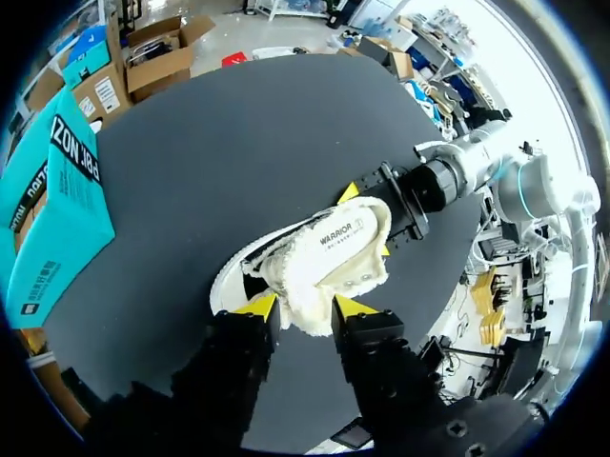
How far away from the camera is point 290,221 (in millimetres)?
275

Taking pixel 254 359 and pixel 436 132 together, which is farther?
pixel 436 132

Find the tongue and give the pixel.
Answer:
[329,249]

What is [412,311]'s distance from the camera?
31.0 cm

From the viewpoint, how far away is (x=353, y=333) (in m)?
0.079

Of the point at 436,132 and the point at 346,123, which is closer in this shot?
the point at 346,123

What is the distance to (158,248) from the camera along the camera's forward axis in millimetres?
208

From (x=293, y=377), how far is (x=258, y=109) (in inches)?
16.75

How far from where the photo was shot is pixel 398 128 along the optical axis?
1.381 feet

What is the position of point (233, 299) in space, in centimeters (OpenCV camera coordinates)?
(-7.5, 7.8, 18.8)

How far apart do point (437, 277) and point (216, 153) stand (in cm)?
47.1

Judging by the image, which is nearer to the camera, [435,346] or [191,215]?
[191,215]

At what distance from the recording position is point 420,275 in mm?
334

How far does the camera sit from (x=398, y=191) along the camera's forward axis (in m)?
0.280

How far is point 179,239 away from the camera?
22.1 cm

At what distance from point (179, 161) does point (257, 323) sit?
10.31 inches

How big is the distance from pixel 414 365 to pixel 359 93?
519 mm

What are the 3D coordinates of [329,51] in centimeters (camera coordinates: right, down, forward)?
(19.1, -147.2, 124.8)
